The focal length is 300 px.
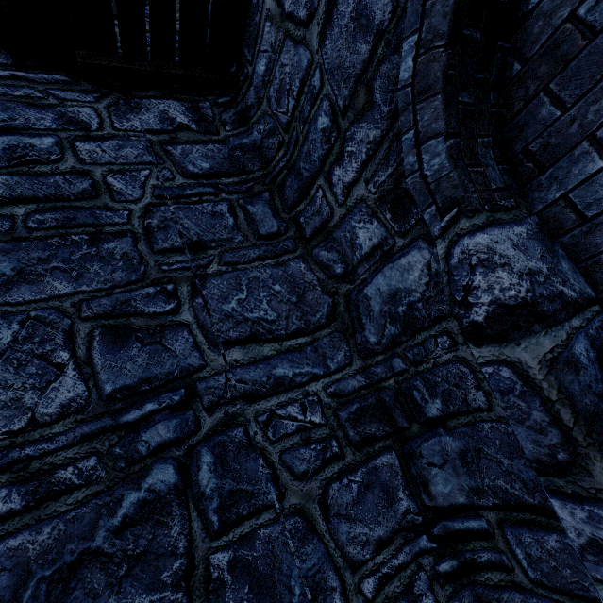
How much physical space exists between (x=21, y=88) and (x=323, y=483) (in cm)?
441

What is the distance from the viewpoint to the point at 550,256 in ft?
5.64

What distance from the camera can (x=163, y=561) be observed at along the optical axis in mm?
1787

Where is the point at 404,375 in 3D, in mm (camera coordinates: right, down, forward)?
(846, 606, 2482)

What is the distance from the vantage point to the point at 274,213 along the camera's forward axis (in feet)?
10.5

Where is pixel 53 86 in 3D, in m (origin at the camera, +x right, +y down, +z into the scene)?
(-2.44, -2.11, 2.97)

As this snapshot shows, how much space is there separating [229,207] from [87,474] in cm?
244

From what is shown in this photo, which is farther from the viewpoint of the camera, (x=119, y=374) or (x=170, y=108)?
(x=170, y=108)

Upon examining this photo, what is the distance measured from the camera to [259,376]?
246 centimetres

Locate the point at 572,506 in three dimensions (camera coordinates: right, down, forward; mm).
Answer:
(1264, 956, 1408)

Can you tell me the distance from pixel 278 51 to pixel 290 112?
1.81ft

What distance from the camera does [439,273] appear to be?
6.51ft

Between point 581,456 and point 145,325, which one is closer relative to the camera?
point 581,456

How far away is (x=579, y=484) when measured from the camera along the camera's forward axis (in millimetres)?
1360

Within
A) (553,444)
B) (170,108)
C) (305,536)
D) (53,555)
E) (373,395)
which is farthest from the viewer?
(170,108)

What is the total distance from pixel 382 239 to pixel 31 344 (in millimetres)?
2560

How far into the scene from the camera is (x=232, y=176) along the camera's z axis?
10.8 ft

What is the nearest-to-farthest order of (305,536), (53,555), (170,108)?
(53,555) < (305,536) < (170,108)

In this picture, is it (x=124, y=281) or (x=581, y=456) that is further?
(x=124, y=281)

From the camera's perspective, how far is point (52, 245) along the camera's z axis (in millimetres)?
2325

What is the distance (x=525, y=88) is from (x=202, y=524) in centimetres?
331

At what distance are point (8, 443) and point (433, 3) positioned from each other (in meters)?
3.37

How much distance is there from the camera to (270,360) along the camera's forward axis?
8.37 feet
